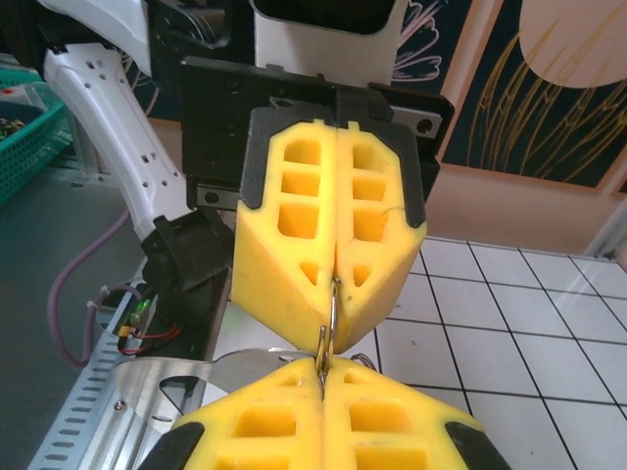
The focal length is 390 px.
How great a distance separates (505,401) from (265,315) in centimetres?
45.9

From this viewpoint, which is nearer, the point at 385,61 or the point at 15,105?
the point at 385,61

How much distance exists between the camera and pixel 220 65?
0.417ft

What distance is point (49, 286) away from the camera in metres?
0.483

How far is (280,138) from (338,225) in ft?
0.106

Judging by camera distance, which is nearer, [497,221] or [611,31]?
[611,31]

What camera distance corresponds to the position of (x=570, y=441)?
0.428 meters

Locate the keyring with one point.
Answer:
(333, 311)

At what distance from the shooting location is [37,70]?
0.369m

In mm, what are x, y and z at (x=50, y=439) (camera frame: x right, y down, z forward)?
(-240, 183, 350)

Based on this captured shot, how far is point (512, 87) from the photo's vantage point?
618 millimetres

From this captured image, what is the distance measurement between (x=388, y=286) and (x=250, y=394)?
0.044 metres

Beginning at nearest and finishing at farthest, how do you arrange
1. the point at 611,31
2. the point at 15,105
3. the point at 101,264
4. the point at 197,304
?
1. the point at 197,304
2. the point at 101,264
3. the point at 611,31
4. the point at 15,105

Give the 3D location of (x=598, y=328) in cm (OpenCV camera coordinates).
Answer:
(43.2, 13.5, 58.0)

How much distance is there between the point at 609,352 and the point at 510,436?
0.246m

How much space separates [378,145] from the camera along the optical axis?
11.7 centimetres

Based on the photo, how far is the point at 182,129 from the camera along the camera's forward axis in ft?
0.448

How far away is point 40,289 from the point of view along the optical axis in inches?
18.81
